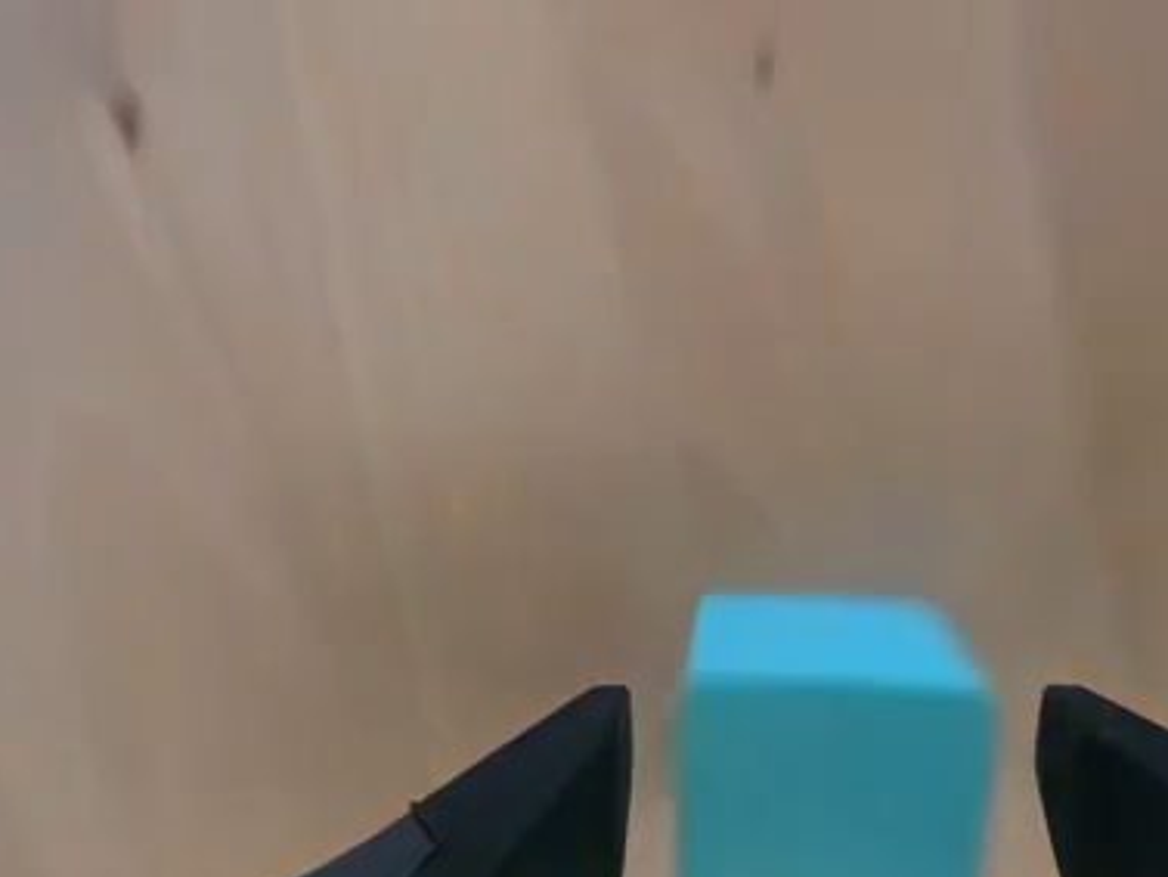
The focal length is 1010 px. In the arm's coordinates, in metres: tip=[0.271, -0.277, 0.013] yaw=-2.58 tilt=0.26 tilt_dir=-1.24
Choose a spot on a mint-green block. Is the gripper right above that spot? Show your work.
Mint-green block: at (831, 779)
Where the gripper would land: (827, 742)
Error right in the image ≈ -0.001 m
Error up in the image ≈ 0.000 m
Image right, in the arm's axes = (cos(yaw), sin(yaw)) = (cos(-2.58), sin(-2.58)) = (-0.846, -0.533)
Image up, in the arm's axes = (-sin(yaw), cos(yaw)) = (0.533, -0.846)
Move = error right * image right + error up * image up = -0.001 * (-0.846, -0.533) + 0.000 * (0.533, -0.846) = (0.001, 0.001) m
New position = tip + move = (0.271, -0.277) + (0.001, 0.001) = (0.272, -0.276) m
Length of the move = sqrt(0.001^2 + 0.001^2) = 0.001 m
Lined up (within 0.02 m)? 0.001 < 0.02, so yes
